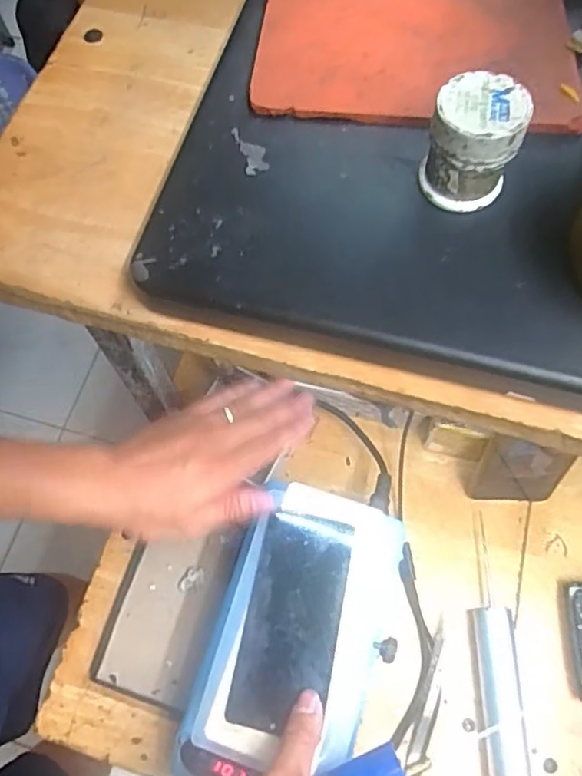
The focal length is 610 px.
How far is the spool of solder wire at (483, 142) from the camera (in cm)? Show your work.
Edges: (492, 72), (457, 213)
Physical size ≈ 5.7 cm
Apparent size = √((492 − 457)² + (213 − 72)²) = 145 px
Distance from the camera = focal length × physical size ÷ apparent size = 610 × 5.7 ÷ 145 = 24.0 cm
